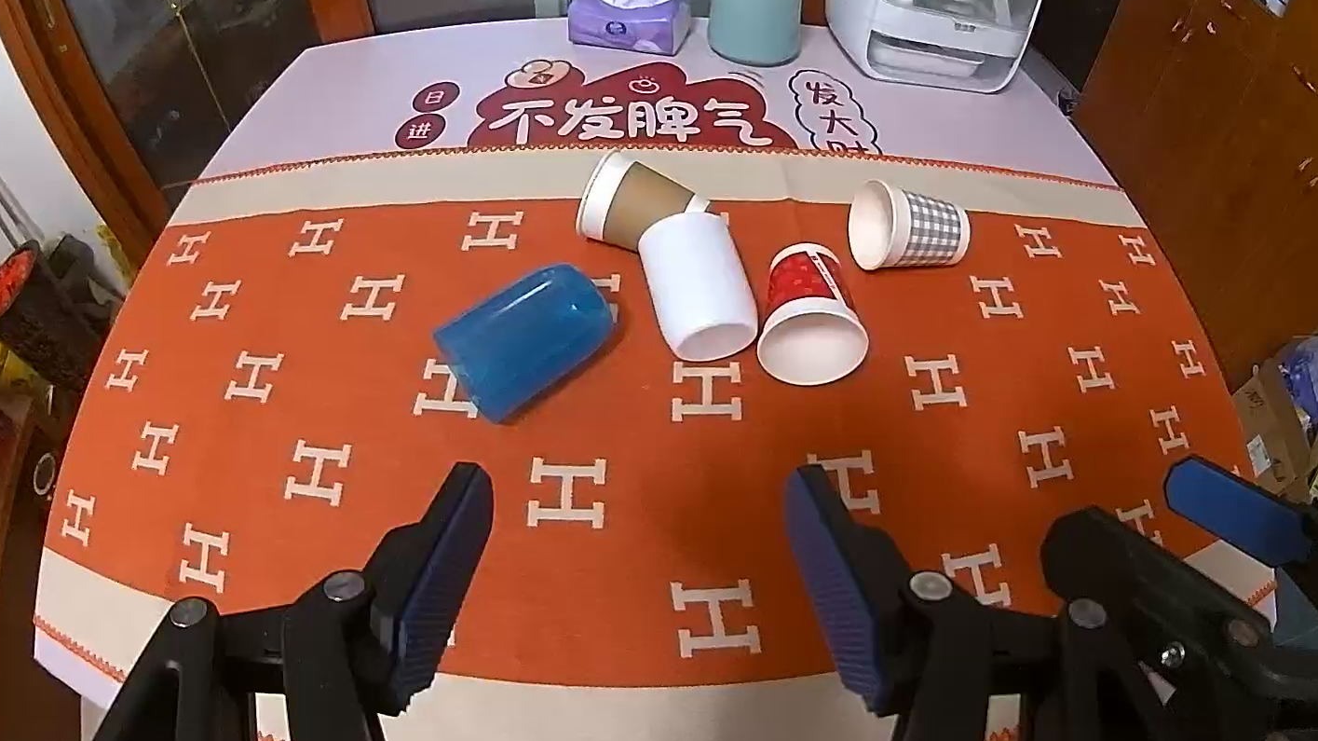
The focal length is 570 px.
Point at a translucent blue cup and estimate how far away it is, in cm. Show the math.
Position in the image: (550, 322)
Opposite edges: (459, 381), (599, 291)
Span in the image = sqrt((599 - 459)^2 + (381 - 291)^2) = 166 px
Physical span: about 10.7 cm
Distance from the camera = focal length * physical span / span in the image = 570 * 10.7 / 166 = 36.7 cm
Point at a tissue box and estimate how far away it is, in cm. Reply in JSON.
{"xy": [647, 28], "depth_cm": 62.7}
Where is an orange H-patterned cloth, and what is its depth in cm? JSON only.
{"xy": [637, 667], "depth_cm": 27.9}
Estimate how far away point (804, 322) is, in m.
0.357
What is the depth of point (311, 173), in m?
0.522
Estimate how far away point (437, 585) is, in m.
0.085
